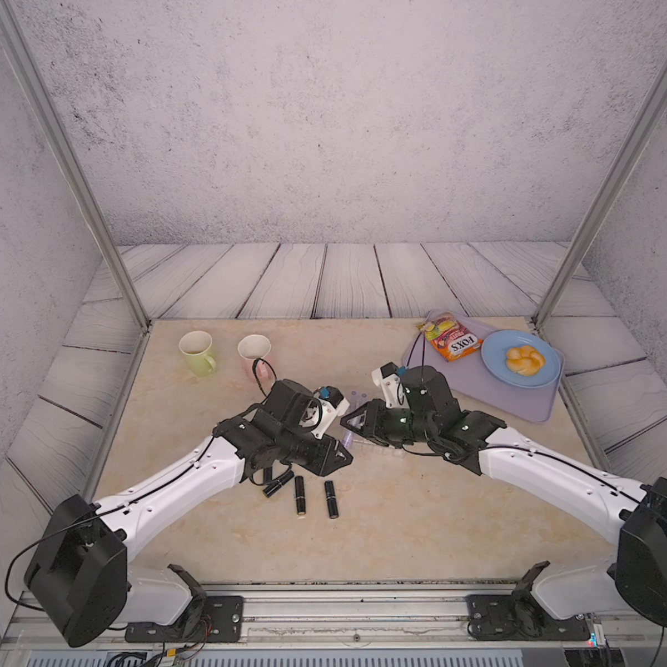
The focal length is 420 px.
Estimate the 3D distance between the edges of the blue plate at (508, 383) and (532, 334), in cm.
18.8
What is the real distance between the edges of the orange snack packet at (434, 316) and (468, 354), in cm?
14.5
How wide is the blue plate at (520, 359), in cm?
19.7
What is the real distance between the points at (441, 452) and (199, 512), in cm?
53.5
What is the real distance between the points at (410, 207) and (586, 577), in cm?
79.7
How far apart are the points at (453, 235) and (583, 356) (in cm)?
48.2
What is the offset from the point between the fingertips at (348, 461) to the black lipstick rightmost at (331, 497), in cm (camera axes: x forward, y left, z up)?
10.1, 2.9, -10.2
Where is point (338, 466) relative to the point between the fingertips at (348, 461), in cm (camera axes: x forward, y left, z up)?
-3.8, 2.1, 0.1
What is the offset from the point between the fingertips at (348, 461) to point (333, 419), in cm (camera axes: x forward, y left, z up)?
-5.4, 3.1, 8.5
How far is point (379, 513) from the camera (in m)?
0.879
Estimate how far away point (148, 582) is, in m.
0.546
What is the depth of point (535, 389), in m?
1.062
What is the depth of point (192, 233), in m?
1.056
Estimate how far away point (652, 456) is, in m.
0.865
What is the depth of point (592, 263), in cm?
104.2
